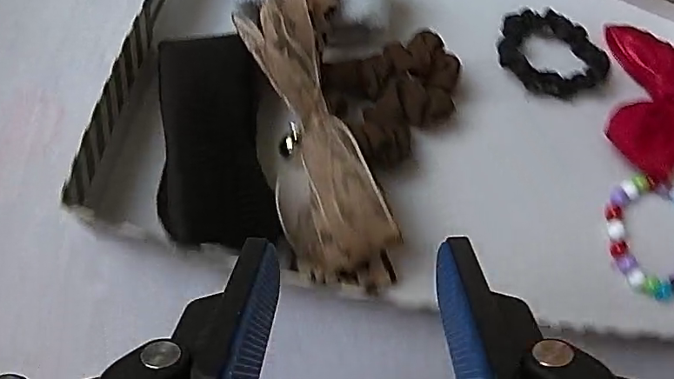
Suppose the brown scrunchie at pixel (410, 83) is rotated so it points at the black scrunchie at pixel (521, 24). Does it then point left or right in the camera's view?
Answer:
right
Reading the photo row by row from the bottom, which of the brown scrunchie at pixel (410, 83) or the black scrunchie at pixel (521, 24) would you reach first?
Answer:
the brown scrunchie
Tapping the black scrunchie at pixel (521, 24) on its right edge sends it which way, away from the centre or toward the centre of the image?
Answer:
toward the centre
